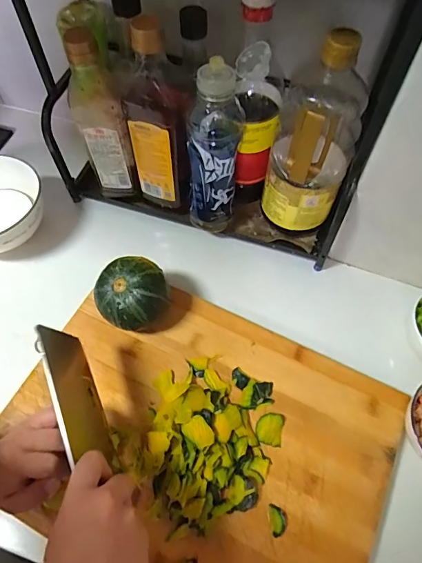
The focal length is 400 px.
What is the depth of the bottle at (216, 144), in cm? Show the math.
Edges: (222, 59), (199, 227)
Actual size ≈ 20.9 cm
Size in pixels = √((222 - 199)² + (227 - 59)²) = 170 px
Distance from the camera = focal length × actual size / size in pixels = 400 × 20.9 / 170 = 49.2 cm
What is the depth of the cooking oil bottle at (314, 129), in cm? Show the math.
Edges: (342, 27), (294, 232)
Actual size ≈ 24.9 cm
Size in pixels = √((342 - 294)² + (232 - 27)²) = 211 px
Distance from the camera = focal length × actual size / size in pixels = 400 × 24.9 / 211 = 47.2 cm
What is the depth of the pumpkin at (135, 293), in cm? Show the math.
Edges: (130, 256), (130, 331)
Actual size ≈ 9.3 cm
Size in pixels = 331 - 256 = 75 px
Distance from the camera = focal length × actual size / size in pixels = 400 × 9.3 / 75 = 49.6 cm
